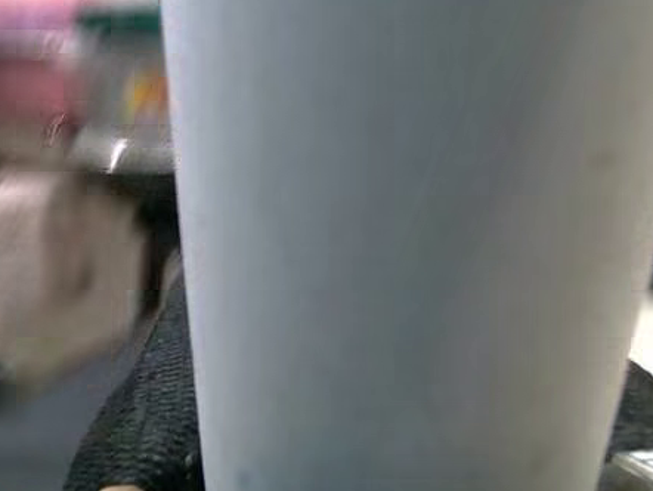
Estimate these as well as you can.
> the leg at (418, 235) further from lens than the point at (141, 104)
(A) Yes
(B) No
B
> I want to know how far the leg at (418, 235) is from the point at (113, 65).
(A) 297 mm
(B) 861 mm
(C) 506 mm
B
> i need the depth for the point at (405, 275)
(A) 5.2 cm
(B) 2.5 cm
A
